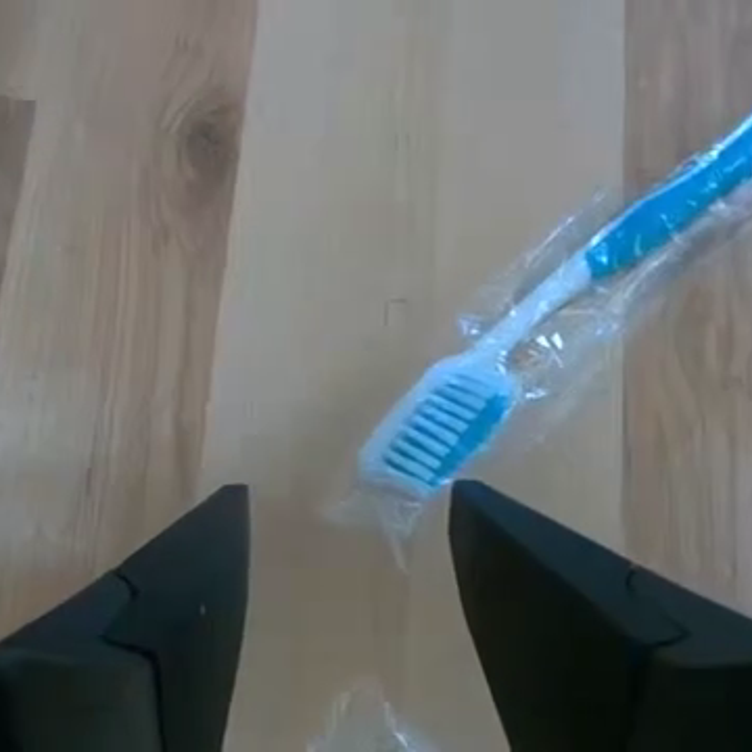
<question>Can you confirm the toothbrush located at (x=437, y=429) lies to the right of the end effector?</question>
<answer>yes</answer>
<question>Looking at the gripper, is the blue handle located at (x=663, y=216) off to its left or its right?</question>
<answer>To bring the tool in line with the blue handle located at (x=663, y=216), nudge it right.</answer>
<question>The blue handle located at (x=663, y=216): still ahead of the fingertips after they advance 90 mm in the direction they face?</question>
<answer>no</answer>
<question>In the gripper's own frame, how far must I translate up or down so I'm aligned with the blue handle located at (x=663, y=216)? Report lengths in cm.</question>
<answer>In the tool frame, the vertical correction needed to align with the blue handle located at (x=663, y=216) is 3.9 cm up.</answer>
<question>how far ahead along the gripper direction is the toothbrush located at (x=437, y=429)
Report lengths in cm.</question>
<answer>The fingertips would come level with the toothbrush located at (x=437, y=429) after a forward move of 2.3 cm.</answer>
